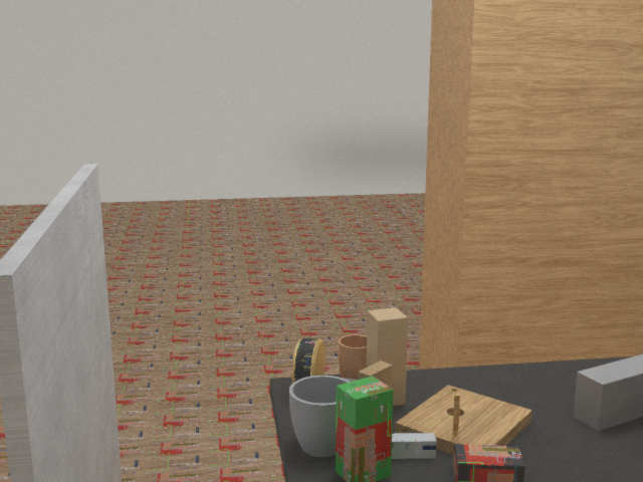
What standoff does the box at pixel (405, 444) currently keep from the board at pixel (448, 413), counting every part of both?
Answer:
around 0.2 inches
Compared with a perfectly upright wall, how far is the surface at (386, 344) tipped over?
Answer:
around 0 deg
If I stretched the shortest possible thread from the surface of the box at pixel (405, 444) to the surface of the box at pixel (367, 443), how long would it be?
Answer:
around 0.9 inches
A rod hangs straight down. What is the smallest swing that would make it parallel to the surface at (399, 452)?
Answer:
around 0 deg
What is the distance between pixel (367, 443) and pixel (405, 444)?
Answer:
around 3.5 inches
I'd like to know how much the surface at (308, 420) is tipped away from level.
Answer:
around 85 deg
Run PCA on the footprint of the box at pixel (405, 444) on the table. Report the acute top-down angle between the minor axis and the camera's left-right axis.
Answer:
around 88 deg
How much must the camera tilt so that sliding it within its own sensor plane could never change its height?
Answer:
around 75 deg
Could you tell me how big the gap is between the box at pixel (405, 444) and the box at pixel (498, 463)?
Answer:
around 1.2 inches
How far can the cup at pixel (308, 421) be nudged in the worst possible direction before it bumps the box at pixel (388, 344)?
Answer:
around 3.6 inches
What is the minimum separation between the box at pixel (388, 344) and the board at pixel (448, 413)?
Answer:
around 1.4 inches
